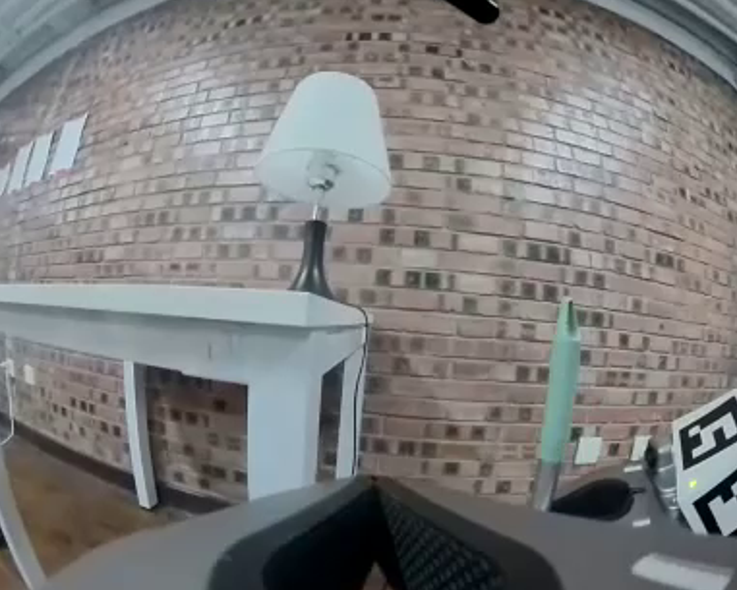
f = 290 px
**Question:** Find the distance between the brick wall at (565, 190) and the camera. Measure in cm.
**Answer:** Around 81.6 cm.

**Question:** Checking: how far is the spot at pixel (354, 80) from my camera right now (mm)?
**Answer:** Approximately 407 mm.

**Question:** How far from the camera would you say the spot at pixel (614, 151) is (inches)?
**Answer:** 32.3 in or so.

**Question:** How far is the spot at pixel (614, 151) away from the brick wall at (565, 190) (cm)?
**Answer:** Roughly 30.7 cm.

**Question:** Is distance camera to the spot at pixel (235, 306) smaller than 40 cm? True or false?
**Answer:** True

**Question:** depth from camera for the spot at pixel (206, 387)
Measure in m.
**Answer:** 0.814 m or so.

